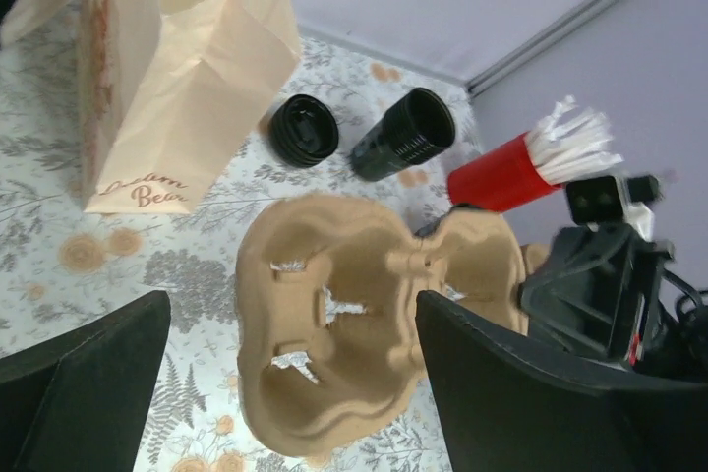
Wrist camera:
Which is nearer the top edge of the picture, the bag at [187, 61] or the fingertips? the bag at [187, 61]
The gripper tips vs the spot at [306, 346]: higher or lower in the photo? higher
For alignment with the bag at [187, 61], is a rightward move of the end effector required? no
